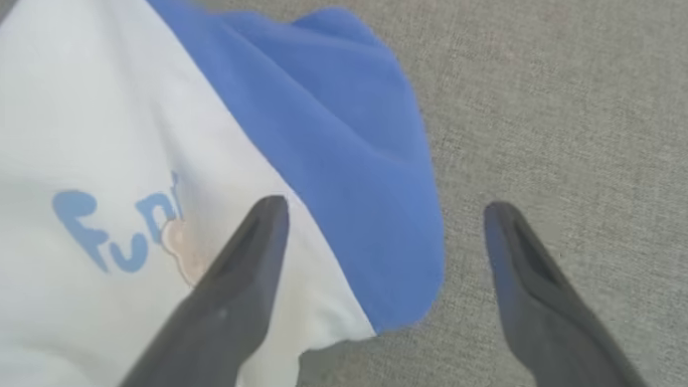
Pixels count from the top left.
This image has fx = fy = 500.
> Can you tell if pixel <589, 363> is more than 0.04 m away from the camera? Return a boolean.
true
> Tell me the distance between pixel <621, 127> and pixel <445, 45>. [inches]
3.1
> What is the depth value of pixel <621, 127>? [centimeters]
19.6
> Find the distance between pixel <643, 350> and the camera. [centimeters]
17.6
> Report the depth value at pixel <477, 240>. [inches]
7.2
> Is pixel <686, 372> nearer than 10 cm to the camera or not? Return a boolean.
false
